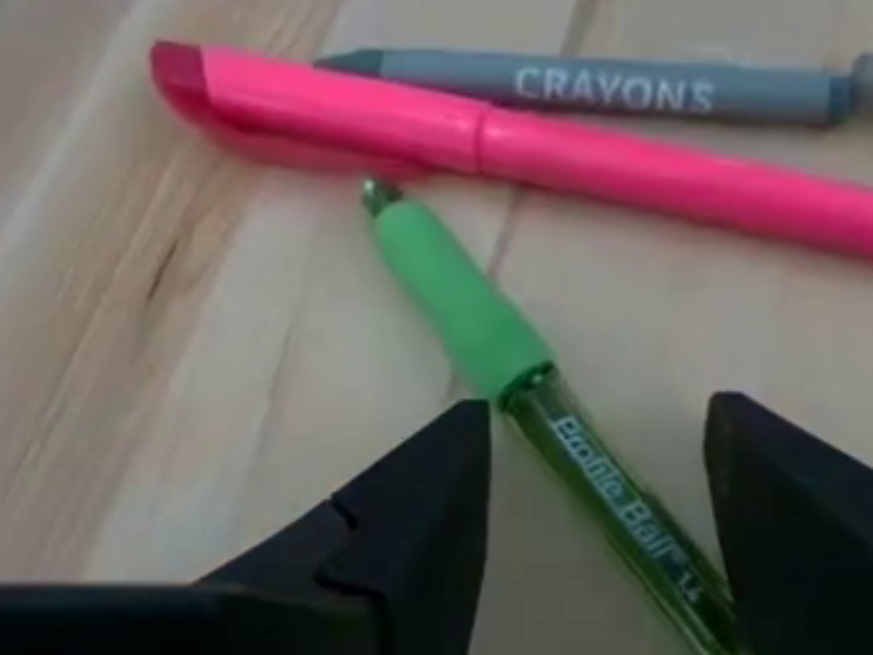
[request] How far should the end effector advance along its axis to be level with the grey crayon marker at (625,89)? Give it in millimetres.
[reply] about 28 millimetres
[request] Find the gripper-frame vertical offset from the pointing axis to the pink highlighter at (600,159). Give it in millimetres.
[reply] up 34 millimetres
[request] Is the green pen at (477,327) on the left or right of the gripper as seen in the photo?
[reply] left
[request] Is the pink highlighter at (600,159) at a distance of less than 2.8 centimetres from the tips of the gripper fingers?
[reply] nope
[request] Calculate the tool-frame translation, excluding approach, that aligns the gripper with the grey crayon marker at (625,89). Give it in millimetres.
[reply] right 4 millimetres and up 43 millimetres
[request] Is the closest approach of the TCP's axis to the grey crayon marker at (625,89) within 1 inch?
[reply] nope
